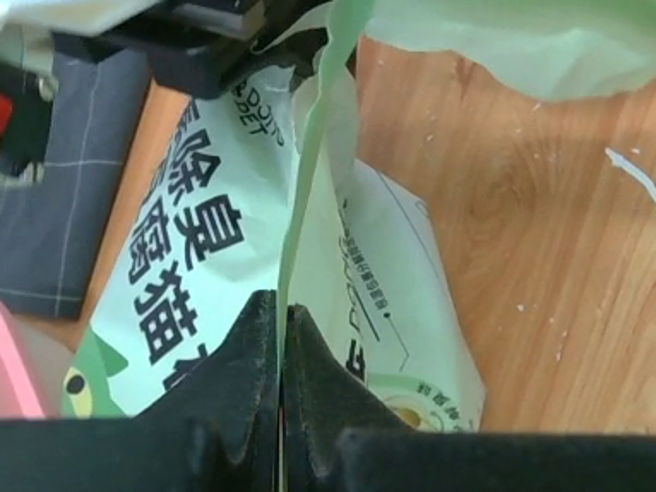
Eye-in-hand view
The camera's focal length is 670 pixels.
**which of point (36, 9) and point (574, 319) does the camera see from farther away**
Point (574, 319) sits farther back.

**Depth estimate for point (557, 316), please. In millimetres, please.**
It's roughly 291 mm from the lens.

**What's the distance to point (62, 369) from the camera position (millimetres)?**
The camera is 392 mm from point (62, 369).

